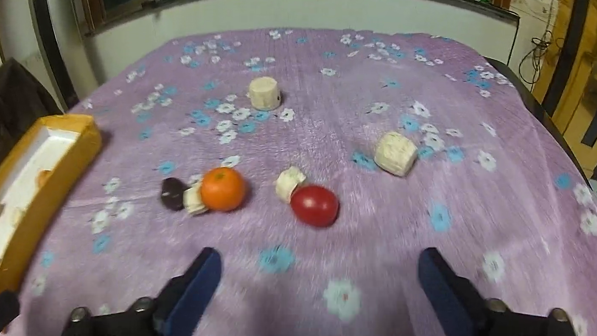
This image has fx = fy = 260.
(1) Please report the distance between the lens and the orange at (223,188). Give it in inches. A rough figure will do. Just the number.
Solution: 7
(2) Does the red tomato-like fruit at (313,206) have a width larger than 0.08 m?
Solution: no
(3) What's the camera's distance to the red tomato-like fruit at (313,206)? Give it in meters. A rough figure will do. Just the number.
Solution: 0.17
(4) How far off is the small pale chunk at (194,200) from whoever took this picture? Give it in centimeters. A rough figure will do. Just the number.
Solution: 18
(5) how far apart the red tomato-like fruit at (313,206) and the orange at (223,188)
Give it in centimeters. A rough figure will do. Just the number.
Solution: 7
